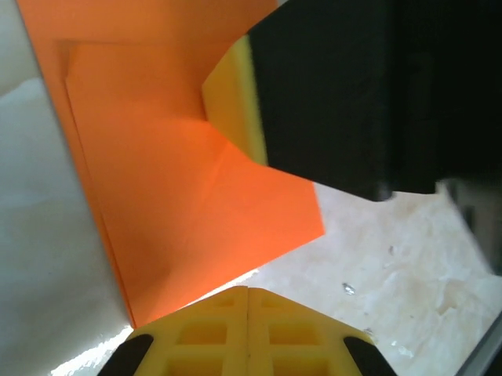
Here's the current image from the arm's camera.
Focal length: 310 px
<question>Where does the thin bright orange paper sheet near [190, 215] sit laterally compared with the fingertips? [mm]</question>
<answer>left 22</answer>
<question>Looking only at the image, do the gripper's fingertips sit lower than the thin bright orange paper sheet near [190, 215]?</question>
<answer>yes</answer>
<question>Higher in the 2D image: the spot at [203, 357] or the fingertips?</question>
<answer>the fingertips</answer>
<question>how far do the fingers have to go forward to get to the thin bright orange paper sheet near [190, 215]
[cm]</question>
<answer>3.1</answer>
